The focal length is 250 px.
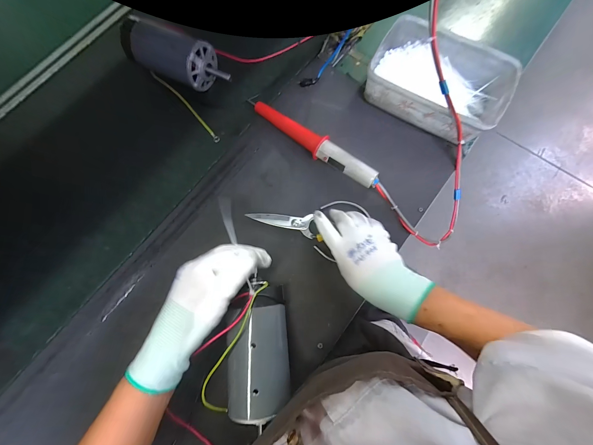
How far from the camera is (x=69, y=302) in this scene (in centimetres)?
39.6

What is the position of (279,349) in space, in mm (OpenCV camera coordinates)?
(-23, 172, 339)

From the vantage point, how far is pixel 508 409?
15.5 cm

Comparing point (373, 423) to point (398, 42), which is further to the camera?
point (398, 42)

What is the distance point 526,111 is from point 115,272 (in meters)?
1.997

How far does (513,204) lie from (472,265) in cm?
38.6

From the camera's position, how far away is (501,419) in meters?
0.154

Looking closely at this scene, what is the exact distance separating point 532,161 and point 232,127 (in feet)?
5.078

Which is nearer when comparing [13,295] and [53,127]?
[13,295]

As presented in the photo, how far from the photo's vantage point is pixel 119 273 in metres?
0.411

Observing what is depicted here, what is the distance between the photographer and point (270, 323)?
0.338 m

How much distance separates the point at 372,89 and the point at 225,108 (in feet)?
0.891

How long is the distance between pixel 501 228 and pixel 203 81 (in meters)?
1.364

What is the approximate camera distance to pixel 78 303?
0.399m

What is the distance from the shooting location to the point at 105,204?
1.426ft

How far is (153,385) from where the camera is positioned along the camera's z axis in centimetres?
23.3

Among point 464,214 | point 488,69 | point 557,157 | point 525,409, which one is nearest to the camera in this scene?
point 525,409

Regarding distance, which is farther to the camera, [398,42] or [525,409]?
[398,42]

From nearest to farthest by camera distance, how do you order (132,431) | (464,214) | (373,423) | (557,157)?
(373,423), (132,431), (464,214), (557,157)

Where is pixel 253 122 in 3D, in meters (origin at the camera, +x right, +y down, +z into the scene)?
(-0.080, -0.186, 0.466)

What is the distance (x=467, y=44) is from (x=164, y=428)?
0.777m

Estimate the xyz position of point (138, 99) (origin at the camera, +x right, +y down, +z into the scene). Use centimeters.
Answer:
(-34.9, -27.1, 55.3)

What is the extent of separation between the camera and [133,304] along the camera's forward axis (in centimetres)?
40.3
